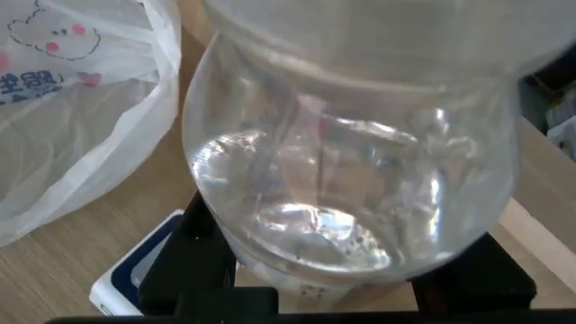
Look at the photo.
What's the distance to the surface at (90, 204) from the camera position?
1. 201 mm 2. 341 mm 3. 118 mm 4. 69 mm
2.
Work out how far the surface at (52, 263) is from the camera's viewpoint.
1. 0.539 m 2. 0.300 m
2.
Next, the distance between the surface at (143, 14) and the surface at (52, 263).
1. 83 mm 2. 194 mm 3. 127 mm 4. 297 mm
4.
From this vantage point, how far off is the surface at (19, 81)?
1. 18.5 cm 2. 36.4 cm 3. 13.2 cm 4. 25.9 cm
2.
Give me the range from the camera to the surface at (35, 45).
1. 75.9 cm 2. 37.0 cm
2.
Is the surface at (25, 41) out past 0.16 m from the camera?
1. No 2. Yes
2.
